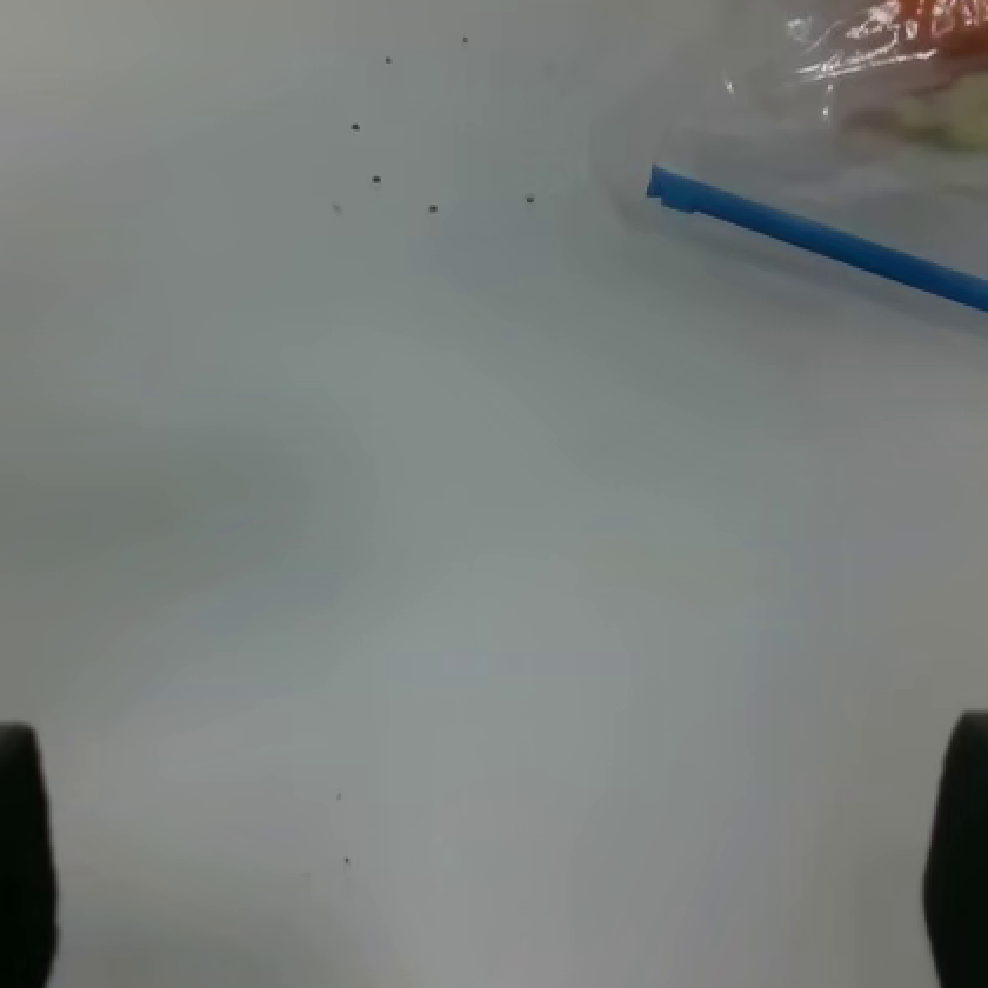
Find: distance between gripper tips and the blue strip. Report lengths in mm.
412
